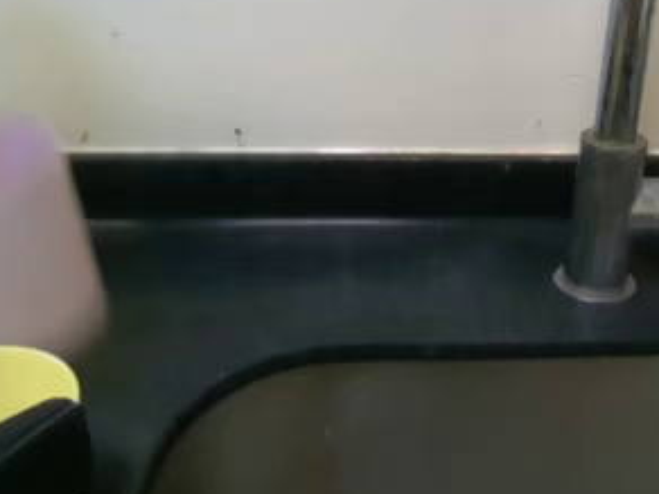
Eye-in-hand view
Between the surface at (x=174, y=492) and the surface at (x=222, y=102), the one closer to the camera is the surface at (x=174, y=492).
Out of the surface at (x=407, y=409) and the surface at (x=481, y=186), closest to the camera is the surface at (x=407, y=409).
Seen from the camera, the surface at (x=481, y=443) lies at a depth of thirty-three centimetres.
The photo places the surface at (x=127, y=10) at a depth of forty-one centimetres.
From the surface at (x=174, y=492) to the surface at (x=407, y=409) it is ten centimetres.
